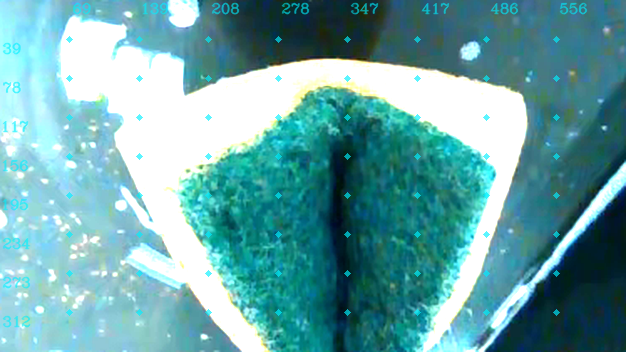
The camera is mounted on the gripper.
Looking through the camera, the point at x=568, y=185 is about 0.152 m away.
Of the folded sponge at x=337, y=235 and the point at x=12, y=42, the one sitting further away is the point at x=12, y=42.
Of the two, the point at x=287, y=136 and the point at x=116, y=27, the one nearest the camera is the point at x=287, y=136.
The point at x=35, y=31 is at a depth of 0.122 m.
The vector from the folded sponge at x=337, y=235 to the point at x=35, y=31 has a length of 0.091 m.
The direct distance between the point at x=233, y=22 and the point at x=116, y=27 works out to 0.026 m.
